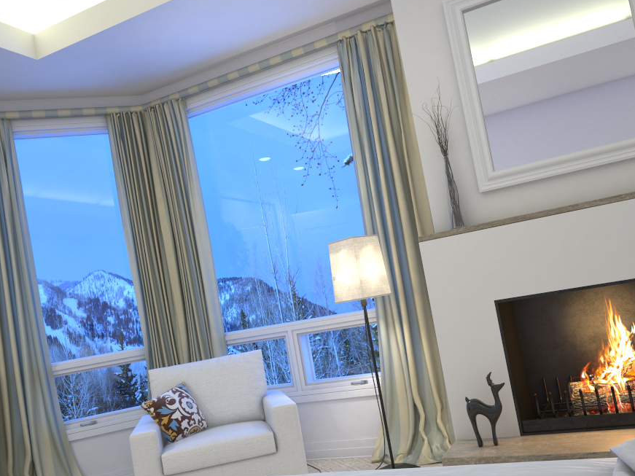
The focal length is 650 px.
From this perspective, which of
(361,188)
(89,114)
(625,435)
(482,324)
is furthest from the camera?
(89,114)

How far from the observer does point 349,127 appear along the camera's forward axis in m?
3.71

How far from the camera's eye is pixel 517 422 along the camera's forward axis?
2.87 meters

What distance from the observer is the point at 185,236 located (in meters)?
4.19

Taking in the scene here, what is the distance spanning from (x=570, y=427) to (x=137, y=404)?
259 cm

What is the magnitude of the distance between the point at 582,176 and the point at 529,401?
1.16 meters

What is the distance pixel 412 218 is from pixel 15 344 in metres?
2.43

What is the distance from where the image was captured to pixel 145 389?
4.10 m

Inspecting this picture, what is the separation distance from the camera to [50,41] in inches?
139

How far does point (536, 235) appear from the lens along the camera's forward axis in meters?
2.86

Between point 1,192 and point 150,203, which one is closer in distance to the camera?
point 1,192

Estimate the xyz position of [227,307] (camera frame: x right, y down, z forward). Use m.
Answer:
(-0.59, 0.45, 4.16)

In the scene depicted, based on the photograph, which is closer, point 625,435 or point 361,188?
point 625,435

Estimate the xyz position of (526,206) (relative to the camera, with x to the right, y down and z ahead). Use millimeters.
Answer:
(953, -142, 2973)

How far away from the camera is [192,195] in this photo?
4141 mm

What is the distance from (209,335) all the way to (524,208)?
210 centimetres

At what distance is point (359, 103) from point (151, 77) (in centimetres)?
140

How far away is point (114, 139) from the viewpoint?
13.9ft

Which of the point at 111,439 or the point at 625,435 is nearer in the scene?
the point at 625,435

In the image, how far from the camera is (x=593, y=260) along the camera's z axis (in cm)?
276

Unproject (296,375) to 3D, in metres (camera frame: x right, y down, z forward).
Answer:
(-0.13, 0.83, 3.86)

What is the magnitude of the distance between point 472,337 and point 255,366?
1227mm

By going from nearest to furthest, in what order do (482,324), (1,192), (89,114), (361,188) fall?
1. (482,324)
2. (361,188)
3. (1,192)
4. (89,114)
